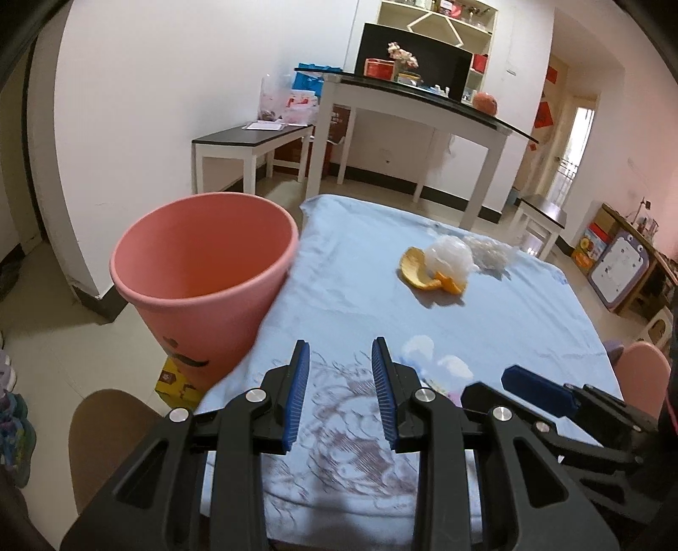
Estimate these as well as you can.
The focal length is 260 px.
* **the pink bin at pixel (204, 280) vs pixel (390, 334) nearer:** pixel (390, 334)
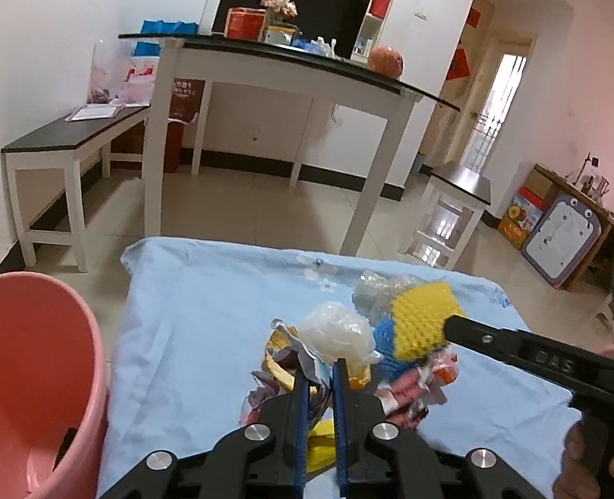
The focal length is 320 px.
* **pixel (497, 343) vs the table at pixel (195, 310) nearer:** pixel (497, 343)
